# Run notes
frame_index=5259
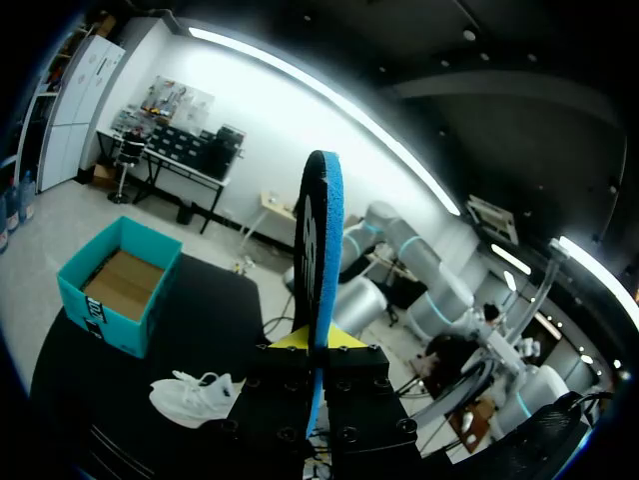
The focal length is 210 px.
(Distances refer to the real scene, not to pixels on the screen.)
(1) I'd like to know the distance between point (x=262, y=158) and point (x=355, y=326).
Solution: roughly 2.92 m
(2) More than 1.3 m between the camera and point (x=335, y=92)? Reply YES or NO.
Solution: YES.
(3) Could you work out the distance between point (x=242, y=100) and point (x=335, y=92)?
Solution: It's about 1.31 m.
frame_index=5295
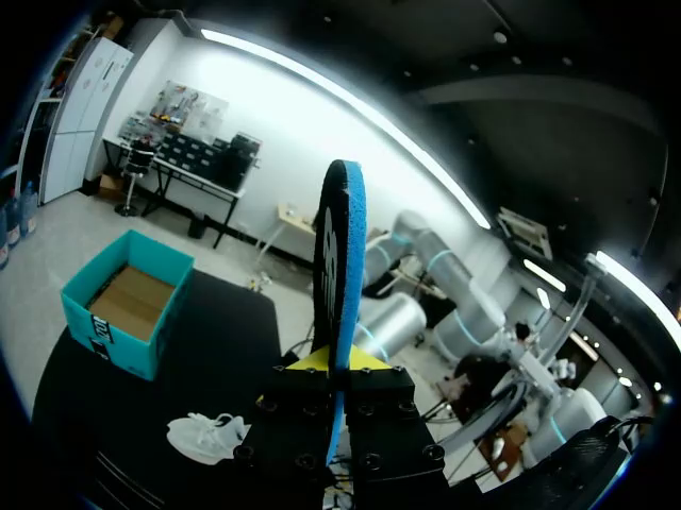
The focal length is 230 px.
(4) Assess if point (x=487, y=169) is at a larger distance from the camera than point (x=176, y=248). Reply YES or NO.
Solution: YES.
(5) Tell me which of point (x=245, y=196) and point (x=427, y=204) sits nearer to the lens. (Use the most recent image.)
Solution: The nearer one is point (x=245, y=196).
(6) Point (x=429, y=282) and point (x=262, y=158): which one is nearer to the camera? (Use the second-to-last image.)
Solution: Point (x=429, y=282), by the look of it.
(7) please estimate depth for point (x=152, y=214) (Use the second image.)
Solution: 2.13 m.
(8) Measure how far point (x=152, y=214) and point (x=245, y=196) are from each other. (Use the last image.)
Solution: It's about 1.37 m.
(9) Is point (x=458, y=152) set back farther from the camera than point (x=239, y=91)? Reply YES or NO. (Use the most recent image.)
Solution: YES.
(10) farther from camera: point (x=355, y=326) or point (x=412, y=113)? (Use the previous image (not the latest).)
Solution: That would be point (x=412, y=113).
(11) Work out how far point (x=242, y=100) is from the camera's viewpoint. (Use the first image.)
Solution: About 2.31 m from the camera.
